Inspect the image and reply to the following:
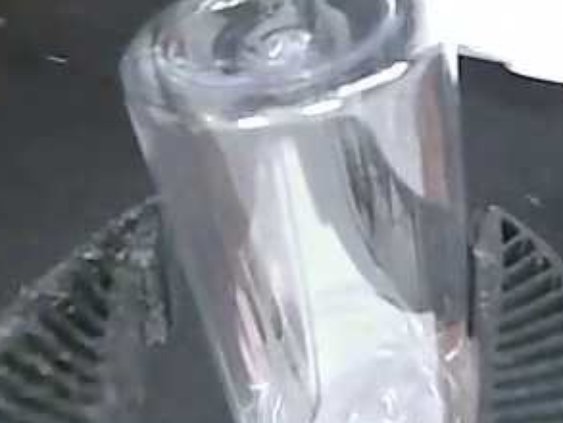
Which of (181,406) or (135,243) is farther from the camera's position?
(181,406)

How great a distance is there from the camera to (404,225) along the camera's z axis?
134mm

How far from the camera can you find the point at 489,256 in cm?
14.1

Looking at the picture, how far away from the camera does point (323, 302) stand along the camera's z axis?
0.135 meters

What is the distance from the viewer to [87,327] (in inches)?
4.88

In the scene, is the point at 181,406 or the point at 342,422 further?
the point at 181,406

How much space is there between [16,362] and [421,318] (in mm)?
61

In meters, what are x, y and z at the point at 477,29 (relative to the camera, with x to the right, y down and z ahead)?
(0.035, -0.033, 0.155)

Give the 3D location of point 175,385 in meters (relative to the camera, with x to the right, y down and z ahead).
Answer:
(-0.023, 0.037, 0.192)

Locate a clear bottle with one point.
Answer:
(306, 233)

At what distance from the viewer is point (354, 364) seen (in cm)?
13.9

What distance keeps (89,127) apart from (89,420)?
75mm

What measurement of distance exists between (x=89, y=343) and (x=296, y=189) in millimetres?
36

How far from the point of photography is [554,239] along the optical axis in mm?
185

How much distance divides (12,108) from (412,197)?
0.083 metres

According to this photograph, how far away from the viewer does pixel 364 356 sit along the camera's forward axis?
13.8 centimetres

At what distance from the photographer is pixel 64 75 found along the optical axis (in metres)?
0.168
